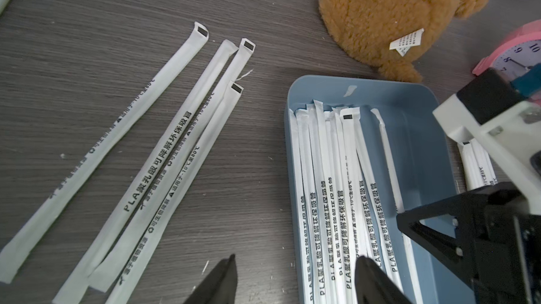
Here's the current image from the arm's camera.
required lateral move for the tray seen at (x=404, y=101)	Right
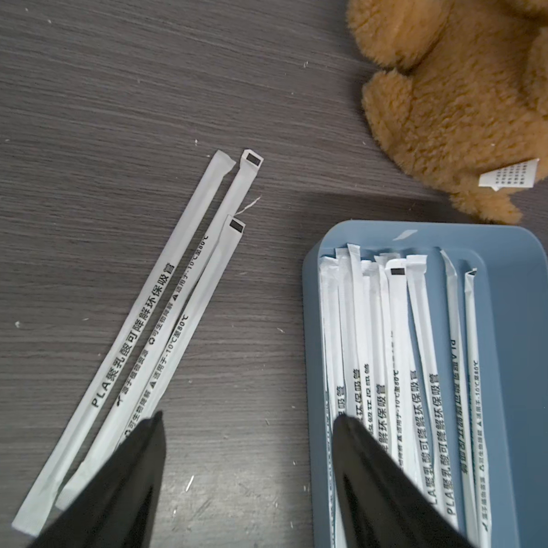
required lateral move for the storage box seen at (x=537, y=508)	Right
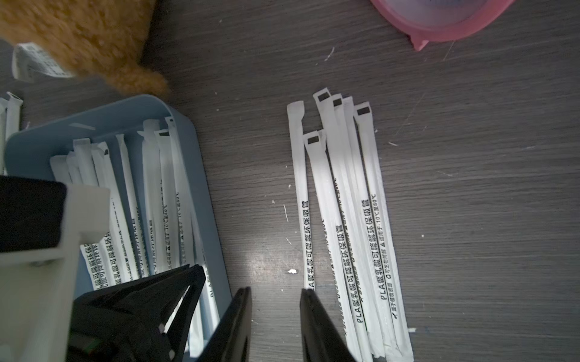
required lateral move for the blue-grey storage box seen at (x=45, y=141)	Left
